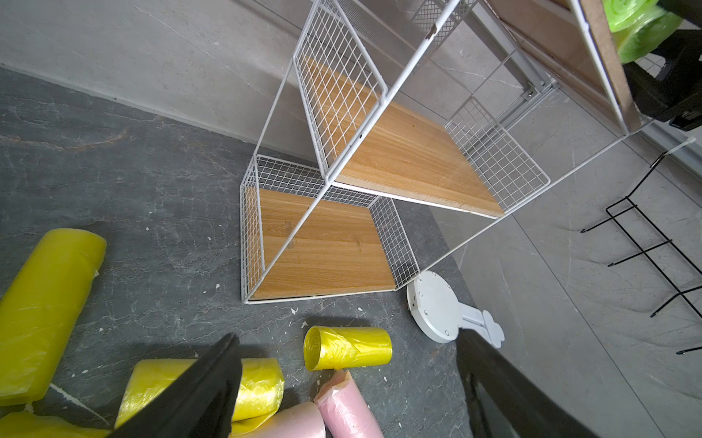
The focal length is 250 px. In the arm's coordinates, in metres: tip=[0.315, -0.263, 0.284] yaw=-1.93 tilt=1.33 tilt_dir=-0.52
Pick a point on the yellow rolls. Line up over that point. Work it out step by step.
Yellow rolls: pixel (348, 347)
Where the gripper would land: (206, 433)
Offset right in the picture: about 0.134 m
Offset up in the picture: about 0.086 m
Picture right, in the arm's axes = (cos(yaw), sin(yaw)) = (cos(-1.93), sin(-1.93)) = (-0.352, -0.936)
Picture up, in the arm's axes = (-sin(yaw), cos(yaw)) = (0.936, -0.352)
Move = offset right * picture right + offset up * picture up = 0.134 * (-0.352, -0.936) + 0.086 * (0.936, -0.352) = (0.033, -0.156) m
Goal = tip + move = (0.315, -0.263) + (0.033, -0.156) = (0.348, -0.419) m
Distance to move = sqrt(0.033^2 + (-0.156)^2) = 0.159 m
Lined up to begin with (within 0.02 m)? 0.159 >= 0.02, so no
